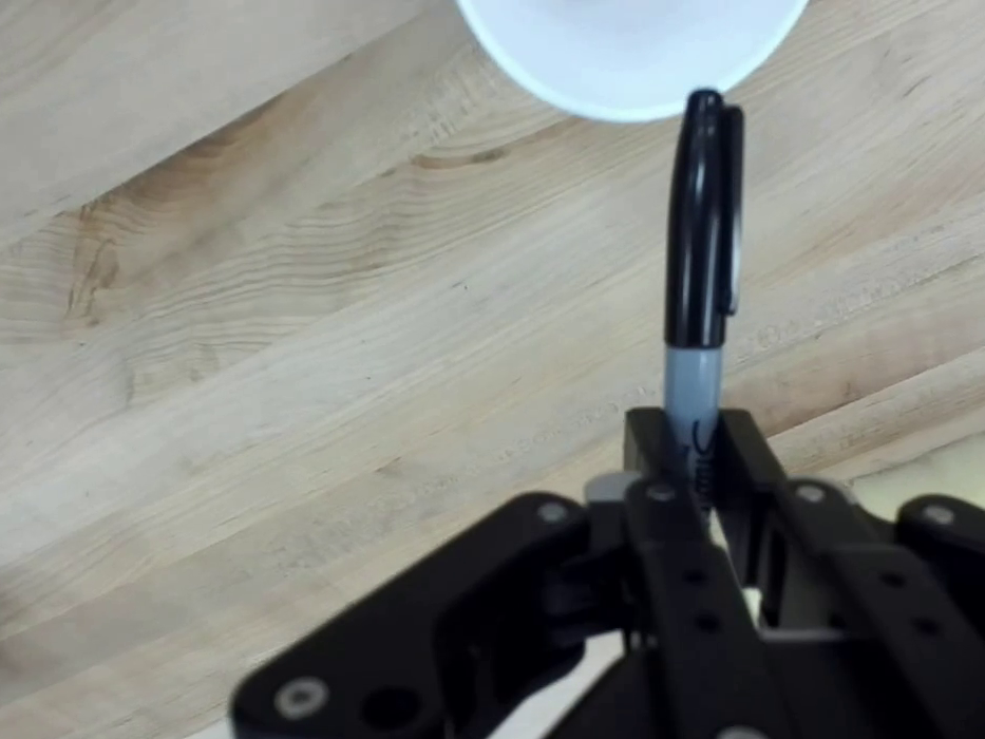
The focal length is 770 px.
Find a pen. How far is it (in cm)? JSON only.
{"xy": [709, 154], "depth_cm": 14.7}
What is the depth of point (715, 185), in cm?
14.8
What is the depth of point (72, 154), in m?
0.28
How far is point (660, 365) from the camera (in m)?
0.37
